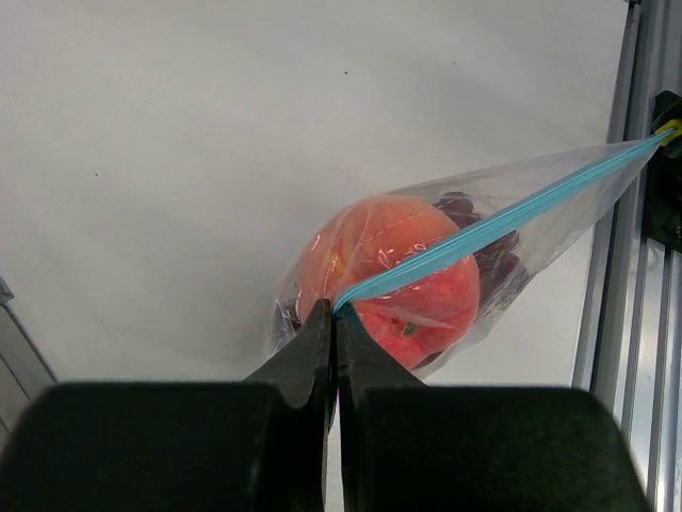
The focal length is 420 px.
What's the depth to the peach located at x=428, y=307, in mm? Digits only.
166
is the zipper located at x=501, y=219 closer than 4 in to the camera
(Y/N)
N
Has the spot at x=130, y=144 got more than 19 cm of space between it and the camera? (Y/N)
Y
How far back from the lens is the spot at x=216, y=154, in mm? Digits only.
330
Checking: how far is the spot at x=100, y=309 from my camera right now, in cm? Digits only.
27.6
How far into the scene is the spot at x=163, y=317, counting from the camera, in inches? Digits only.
11.2
